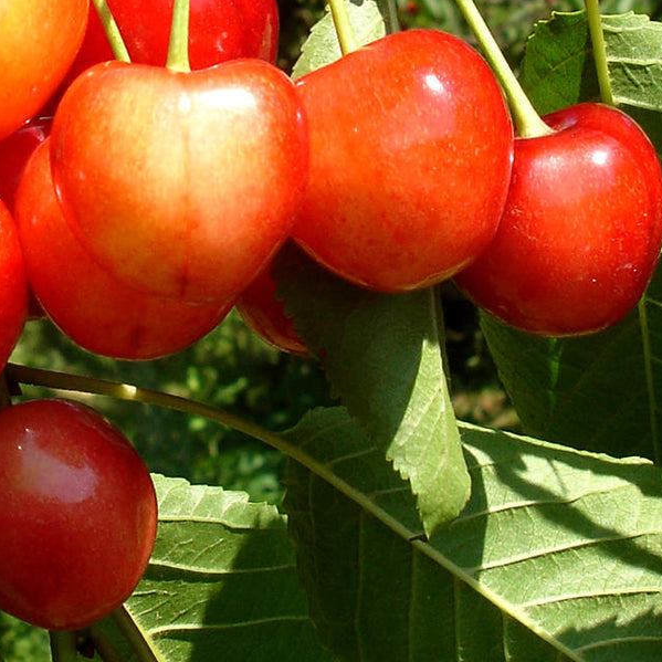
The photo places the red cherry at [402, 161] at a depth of 16.8 cm.
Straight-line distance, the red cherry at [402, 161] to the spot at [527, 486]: 5.8 cm.
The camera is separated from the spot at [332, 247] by 17.3 cm.
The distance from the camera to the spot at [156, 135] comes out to 16.3 cm.
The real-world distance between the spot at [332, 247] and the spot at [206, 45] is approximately 2.5 cm.
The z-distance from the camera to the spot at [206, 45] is 18.7 cm.
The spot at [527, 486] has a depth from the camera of 21.1 cm.
